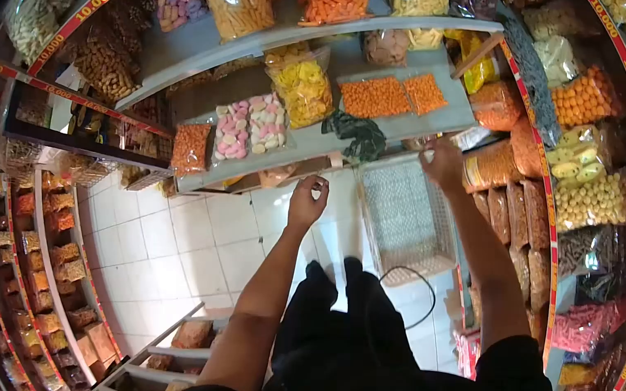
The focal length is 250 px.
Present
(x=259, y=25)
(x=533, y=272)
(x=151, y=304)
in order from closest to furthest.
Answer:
1. (x=259, y=25)
2. (x=533, y=272)
3. (x=151, y=304)

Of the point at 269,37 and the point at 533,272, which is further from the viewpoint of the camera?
the point at 533,272

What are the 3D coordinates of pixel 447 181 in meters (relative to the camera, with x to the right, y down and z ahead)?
(0.290, -0.032, 0.491)

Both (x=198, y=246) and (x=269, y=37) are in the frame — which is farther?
(x=198, y=246)

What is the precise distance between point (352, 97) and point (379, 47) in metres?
0.189

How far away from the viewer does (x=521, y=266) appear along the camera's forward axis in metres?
0.666

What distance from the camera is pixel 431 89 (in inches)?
28.52

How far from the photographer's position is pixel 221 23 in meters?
0.427

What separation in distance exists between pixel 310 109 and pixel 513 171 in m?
0.737

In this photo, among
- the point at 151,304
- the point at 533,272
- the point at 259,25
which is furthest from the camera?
the point at 151,304

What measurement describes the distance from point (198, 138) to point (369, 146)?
0.543 m

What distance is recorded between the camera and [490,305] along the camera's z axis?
0.974 ft

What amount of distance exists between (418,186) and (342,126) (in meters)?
0.769

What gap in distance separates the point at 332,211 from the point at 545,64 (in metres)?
1.191

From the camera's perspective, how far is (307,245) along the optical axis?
4.524 ft

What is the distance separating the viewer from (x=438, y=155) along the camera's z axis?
20.27 inches

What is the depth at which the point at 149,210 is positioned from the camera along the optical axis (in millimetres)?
1369

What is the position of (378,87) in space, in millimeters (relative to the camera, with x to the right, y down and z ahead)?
(199, -342, 723)

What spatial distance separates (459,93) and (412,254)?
0.881m

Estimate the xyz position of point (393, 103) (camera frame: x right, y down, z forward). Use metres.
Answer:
(0.247, -0.293, 0.728)

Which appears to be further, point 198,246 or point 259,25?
point 198,246

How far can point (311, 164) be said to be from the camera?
3.771 ft

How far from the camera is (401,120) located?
2.542 feet
